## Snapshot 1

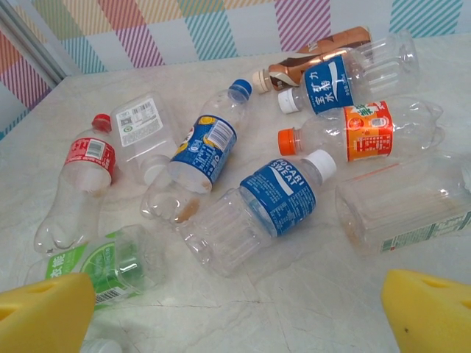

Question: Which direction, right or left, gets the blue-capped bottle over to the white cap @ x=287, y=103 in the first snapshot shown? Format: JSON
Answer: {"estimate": "right"}

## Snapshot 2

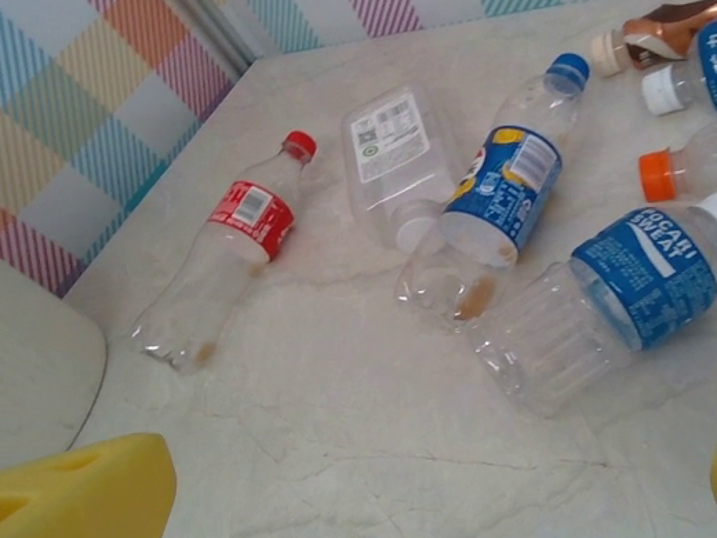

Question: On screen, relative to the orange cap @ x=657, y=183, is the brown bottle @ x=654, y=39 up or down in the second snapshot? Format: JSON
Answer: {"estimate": "up"}

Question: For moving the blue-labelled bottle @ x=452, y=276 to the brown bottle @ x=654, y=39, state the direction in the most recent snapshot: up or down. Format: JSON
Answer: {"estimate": "up"}

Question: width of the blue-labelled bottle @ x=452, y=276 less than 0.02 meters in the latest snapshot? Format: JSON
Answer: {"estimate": false}

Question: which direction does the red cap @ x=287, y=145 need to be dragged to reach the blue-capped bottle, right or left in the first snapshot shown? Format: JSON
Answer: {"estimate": "left"}

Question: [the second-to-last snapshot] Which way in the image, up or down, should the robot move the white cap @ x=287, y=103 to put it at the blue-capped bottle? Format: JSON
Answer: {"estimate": "down"}

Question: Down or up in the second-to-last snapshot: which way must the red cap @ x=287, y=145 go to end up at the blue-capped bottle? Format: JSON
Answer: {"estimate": "down"}

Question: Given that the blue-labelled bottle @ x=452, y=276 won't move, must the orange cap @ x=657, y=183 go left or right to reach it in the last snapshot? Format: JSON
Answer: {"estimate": "left"}

